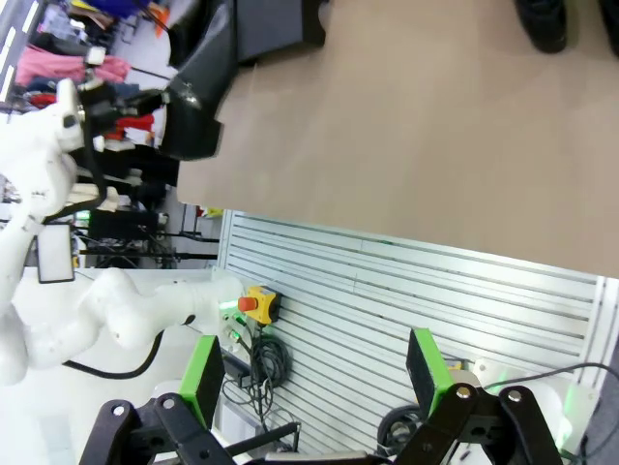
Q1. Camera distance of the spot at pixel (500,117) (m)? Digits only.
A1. 0.43

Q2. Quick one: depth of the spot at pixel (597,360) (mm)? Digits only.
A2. 409

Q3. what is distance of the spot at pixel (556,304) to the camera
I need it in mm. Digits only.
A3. 471

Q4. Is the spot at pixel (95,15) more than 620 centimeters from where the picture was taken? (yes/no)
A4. No.

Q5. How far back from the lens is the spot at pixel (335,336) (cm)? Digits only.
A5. 78

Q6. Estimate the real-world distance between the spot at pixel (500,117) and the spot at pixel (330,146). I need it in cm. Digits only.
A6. 31

